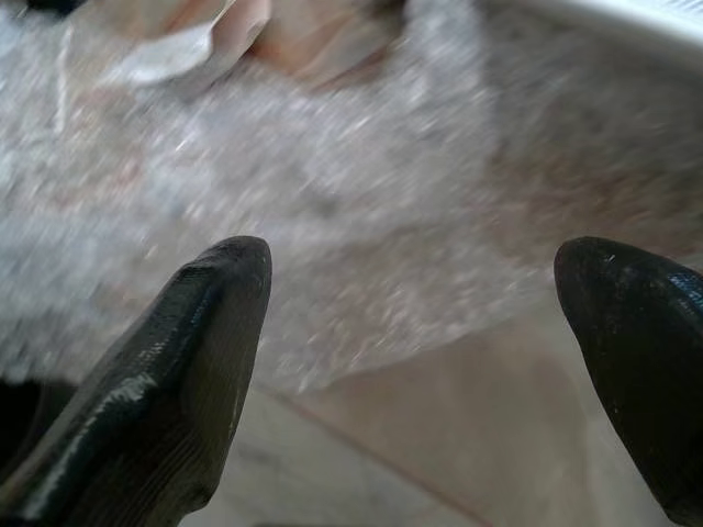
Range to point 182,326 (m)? 0.062
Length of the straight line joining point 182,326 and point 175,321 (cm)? 0.2
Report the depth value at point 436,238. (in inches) 5.5
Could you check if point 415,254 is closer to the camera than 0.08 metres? No.
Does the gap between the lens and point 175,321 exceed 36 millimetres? Yes.
